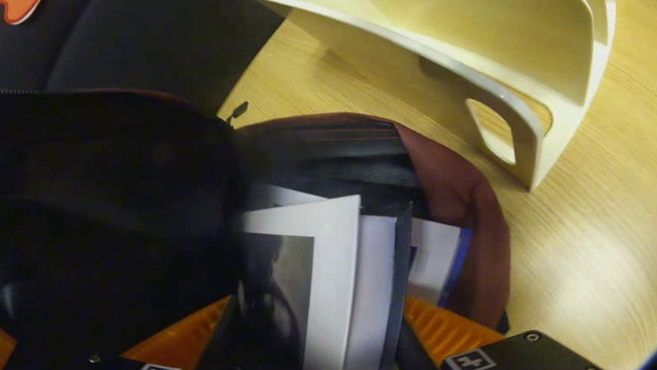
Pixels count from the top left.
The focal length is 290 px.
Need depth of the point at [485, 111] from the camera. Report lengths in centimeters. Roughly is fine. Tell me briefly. Roughly 20 centimetres.
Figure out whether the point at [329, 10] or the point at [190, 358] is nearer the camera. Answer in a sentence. The point at [190, 358] is nearer the lens.
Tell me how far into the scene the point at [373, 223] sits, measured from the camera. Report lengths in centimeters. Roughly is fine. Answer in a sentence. It's about 10 centimetres away.
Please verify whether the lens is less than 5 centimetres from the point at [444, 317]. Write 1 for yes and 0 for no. 0
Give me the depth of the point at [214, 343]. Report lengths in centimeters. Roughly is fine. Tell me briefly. Estimated at 9 centimetres.
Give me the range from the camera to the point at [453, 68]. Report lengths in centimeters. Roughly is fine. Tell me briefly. Depth: 9 centimetres.
